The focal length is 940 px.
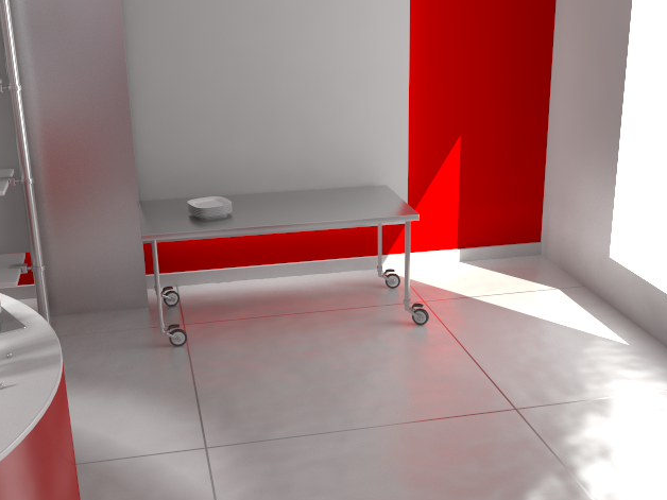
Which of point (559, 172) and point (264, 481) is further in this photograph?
point (559, 172)

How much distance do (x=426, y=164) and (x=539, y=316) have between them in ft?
4.55

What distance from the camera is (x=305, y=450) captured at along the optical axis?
4.21m

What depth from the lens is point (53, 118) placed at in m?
5.46

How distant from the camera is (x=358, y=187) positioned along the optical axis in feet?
19.6

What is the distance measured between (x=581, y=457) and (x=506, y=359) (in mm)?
1050

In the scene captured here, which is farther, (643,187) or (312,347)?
(643,187)

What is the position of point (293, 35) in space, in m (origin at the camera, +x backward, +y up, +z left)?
(-5.67, 1.28, 0.24)

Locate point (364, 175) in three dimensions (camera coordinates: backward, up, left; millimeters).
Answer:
(-6033, 473, -201)

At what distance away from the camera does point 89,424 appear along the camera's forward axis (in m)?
4.49

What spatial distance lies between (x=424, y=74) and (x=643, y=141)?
1487 millimetres

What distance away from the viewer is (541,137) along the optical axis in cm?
654

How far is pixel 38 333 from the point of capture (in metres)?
3.29

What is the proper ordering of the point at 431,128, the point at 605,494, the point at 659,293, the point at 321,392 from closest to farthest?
the point at 605,494 → the point at 321,392 → the point at 659,293 → the point at 431,128

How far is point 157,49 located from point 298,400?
2.26 metres

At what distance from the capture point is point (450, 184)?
650 centimetres

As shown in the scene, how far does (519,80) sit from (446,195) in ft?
3.02

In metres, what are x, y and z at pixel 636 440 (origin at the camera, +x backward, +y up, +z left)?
(-4.24, -0.87, -1.39)

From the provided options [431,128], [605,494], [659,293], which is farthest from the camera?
[431,128]

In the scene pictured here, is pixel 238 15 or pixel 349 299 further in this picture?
pixel 349 299

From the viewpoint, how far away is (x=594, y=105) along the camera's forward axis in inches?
230

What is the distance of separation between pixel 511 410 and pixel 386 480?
0.89 metres

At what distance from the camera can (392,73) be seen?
19.3ft
